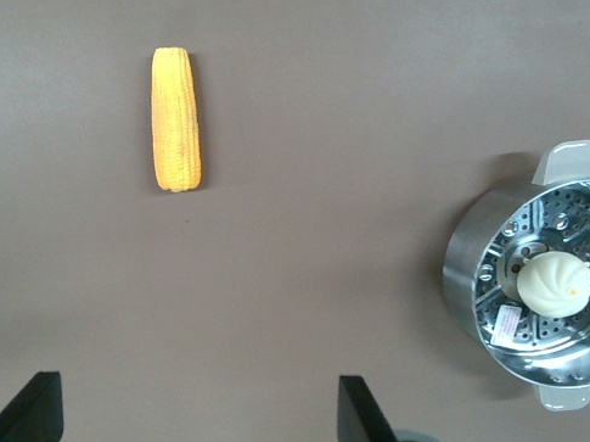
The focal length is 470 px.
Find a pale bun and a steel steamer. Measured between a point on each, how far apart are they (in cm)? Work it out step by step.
Pale bun: pixel (551, 283), depth ≈ 54.8 cm
Steel steamer: pixel (470, 274), depth ≈ 51.7 cm
Difference in the image plane ≈ 11.3 cm
Depth difference = 54.8 - 51.7 = 3.1 cm
Distance = √(difference in the image plane² + depth difference²) = √(11.3² + 3.1²) = 11.7 cm
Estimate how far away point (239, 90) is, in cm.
54.3
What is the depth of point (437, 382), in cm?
61.9
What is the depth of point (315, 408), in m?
0.624
